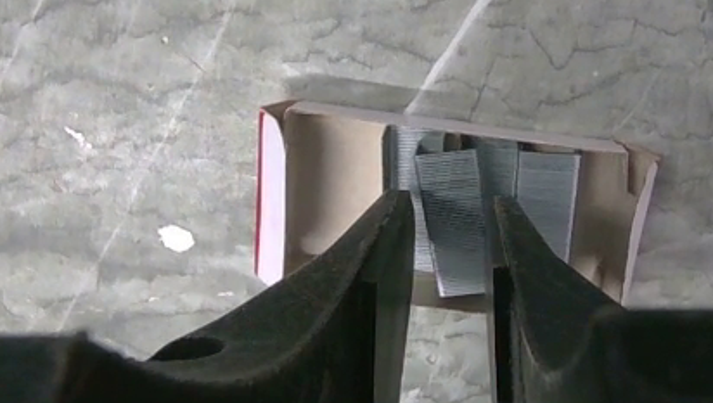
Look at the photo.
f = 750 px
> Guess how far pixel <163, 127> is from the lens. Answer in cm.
16.6 cm.
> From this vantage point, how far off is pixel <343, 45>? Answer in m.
0.150 m.
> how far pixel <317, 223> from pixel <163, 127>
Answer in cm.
3.8 cm.
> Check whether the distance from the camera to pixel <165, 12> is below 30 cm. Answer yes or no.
Yes.
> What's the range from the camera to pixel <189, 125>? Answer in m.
0.165 m.
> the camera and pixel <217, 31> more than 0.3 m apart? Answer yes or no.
No.
